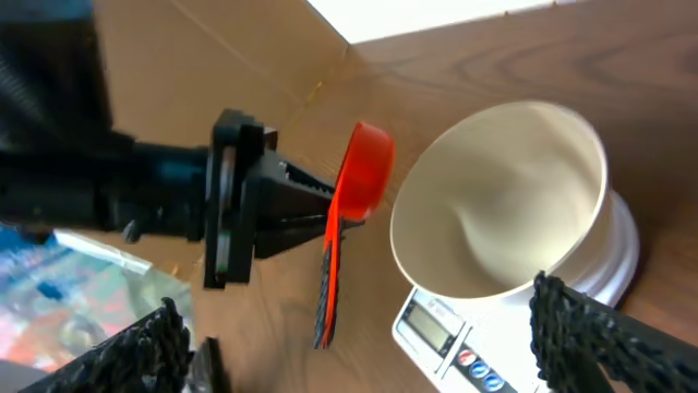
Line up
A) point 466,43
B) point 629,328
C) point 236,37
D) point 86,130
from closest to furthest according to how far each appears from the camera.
1. point 629,328
2. point 86,130
3. point 466,43
4. point 236,37

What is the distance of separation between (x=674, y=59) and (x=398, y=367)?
0.381 meters

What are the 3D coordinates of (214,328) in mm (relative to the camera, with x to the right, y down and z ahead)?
(-265, 269, 711)

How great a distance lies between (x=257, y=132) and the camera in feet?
0.677

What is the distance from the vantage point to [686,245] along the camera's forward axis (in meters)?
0.241

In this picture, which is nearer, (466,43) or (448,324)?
(448,324)

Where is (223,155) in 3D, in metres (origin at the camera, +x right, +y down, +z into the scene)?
(-0.062, -0.020, 0.179)

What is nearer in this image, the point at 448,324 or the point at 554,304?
the point at 554,304

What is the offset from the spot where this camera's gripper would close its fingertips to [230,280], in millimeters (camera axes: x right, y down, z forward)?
(-66, 14, 108)

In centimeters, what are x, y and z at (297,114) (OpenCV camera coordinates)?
(-13.6, -22.7, 99.6)

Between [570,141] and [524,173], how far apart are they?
0.061 m

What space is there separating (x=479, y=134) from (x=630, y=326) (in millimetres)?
261

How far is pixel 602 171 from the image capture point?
0.204 m

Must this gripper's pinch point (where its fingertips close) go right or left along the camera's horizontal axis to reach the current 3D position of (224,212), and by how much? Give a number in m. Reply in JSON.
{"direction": "left", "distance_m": 0.065}

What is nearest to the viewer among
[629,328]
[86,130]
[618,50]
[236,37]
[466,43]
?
[629,328]

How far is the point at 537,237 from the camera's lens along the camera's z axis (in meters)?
0.282

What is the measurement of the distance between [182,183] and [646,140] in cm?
35.7

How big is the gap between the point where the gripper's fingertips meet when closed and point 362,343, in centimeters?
34.4

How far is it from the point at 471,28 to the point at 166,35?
0.687m

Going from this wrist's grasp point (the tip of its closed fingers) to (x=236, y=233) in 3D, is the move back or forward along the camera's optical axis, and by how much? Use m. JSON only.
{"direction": "forward", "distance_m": 0.098}

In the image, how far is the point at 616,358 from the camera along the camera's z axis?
0.065 metres

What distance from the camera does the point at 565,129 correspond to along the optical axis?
0.252 metres

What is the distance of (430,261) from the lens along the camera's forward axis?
0.305 metres

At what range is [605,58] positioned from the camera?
0.362 meters

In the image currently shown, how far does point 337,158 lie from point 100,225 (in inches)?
20.63

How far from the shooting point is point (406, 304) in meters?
0.372

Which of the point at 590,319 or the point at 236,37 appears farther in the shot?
the point at 236,37
